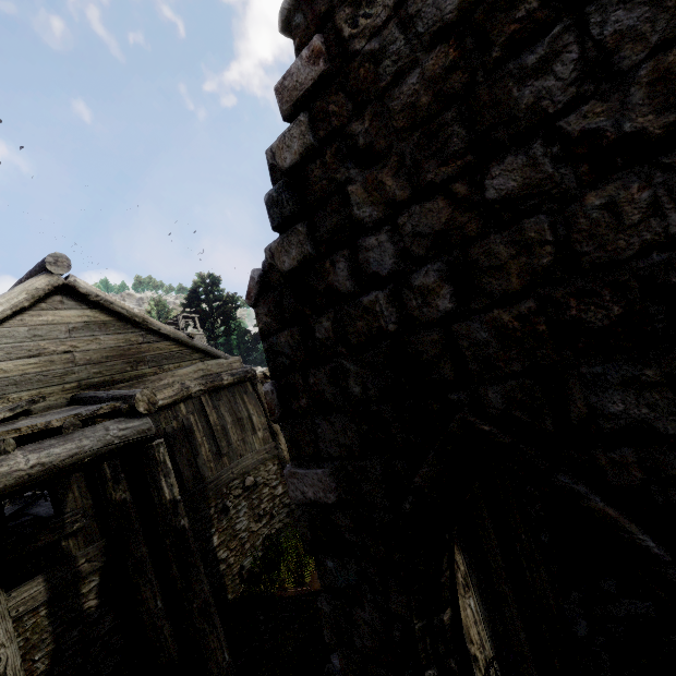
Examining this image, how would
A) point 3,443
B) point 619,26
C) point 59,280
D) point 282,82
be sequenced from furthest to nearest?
point 59,280 > point 3,443 > point 282,82 > point 619,26

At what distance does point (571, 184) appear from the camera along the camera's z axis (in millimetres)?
1768

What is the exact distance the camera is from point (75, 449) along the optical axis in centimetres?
491

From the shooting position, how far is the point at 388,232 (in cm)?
249

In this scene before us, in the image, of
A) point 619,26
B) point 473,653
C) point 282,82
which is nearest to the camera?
point 619,26

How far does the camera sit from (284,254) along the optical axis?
3149 mm

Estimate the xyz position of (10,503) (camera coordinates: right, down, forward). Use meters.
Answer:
(-9.61, 4.84, 10.16)

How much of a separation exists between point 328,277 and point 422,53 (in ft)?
5.24

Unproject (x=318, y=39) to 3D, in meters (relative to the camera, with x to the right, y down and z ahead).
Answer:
(-0.15, -2.34, 2.72)

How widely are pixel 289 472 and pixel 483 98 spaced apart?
330 cm

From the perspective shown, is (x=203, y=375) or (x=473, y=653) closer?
(x=473, y=653)

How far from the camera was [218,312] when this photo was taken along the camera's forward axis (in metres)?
48.8

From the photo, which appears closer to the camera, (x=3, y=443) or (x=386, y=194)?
(x=386, y=194)

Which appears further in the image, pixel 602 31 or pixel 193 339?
pixel 193 339

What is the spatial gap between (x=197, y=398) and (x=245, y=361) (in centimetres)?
4600

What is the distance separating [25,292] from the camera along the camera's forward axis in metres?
6.53

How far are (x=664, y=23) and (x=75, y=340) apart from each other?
29.9ft

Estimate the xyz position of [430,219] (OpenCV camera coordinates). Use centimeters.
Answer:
(60, -77, 227)

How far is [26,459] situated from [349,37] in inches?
232

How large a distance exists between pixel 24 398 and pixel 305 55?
7.48 m

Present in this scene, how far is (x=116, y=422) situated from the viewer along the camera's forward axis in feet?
18.3

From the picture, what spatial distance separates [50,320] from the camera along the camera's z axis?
274 inches

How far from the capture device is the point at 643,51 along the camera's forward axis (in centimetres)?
156
